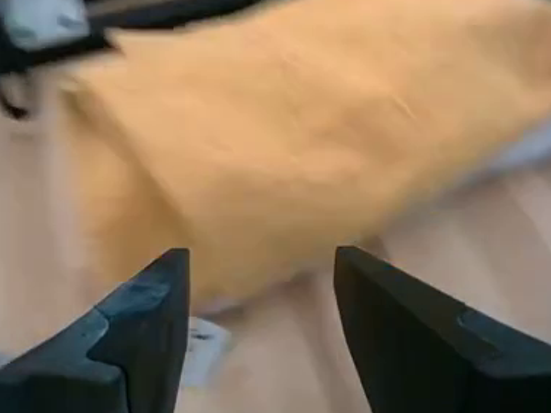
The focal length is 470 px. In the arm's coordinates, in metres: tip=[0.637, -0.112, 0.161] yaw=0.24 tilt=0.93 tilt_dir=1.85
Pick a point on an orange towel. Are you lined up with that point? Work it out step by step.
Orange towel: at (337, 121)
Spot straight below the gripper: (255, 391)
Gap right in the image ≈ 0.040 m
Gap up in the image ≈ 0.096 m
Image right, in the arm's axes = (cos(yaw), sin(yaw)) = (cos(0.24), sin(0.24)) = (0.971, 0.238)
Image up, in the arm's axes = (-sin(yaw), cos(yaw)) = (-0.238, 0.971)
Move = gap right × image right + gap up × image up = 0.040 × (0.971, 0.238) + 0.096 × (-0.238, 0.971) = (0.016, 0.103) m
Target = tip + move = (0.637, -0.112) + (0.016, 0.103) = (0.653, -0.009) m
Distance to move = √(0.016² + 0.103²) = 0.104 m
Lined up (within 0.02 m)? 0.104 ≥ 0.02, so no
